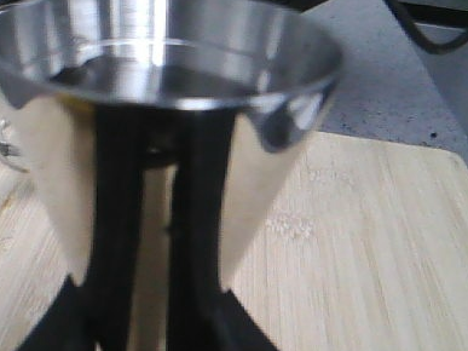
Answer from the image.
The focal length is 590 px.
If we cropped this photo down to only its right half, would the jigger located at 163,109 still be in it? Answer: no
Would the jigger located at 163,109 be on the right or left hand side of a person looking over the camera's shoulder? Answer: left
